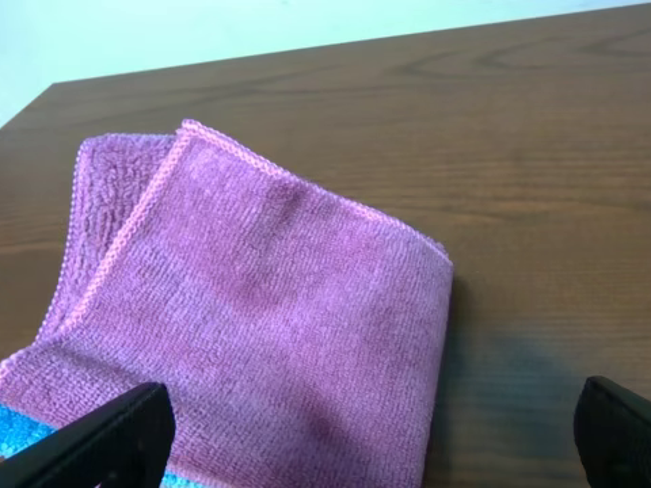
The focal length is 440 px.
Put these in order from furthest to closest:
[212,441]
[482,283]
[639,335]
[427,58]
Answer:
1. [427,58]
2. [482,283]
3. [639,335]
4. [212,441]

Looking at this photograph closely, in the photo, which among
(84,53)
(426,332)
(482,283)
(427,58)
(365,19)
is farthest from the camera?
(84,53)

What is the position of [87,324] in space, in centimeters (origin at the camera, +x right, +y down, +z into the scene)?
(-8.7, 3.0, 17.0)

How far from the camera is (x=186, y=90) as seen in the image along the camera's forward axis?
22.54 inches

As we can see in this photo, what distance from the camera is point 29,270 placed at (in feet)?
1.253

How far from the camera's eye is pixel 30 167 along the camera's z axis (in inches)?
20.28

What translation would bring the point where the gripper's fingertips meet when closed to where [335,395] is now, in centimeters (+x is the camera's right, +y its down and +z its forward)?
(-0.4, 2.2, 6.8)

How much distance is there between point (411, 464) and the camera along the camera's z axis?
0.158 metres

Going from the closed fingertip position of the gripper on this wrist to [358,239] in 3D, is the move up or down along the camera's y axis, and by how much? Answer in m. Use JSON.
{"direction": "up", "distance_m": 0.036}

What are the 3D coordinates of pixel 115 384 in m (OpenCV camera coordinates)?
(-0.072, 0.049, 0.159)

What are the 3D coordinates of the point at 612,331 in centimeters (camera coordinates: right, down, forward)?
(15.6, 4.8, 22.4)

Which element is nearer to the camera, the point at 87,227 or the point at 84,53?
the point at 87,227

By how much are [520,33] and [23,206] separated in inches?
22.10

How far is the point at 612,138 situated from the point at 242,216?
0.315 metres

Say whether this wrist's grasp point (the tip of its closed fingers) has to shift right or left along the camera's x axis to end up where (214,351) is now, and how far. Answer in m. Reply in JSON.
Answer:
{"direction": "left", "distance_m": 0.050}

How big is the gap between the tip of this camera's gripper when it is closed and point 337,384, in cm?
7.2

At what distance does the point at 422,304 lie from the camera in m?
0.178

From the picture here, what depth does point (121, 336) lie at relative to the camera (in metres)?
0.171

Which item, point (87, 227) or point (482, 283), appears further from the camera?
point (482, 283)

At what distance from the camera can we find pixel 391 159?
377 mm

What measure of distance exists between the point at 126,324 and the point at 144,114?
441 millimetres

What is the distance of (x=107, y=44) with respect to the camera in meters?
0.647

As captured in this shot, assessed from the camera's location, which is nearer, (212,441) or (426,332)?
(212,441)

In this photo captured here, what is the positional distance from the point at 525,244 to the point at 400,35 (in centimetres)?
38.3

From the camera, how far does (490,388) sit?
22.1 cm

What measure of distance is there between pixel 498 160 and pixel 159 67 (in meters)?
0.525
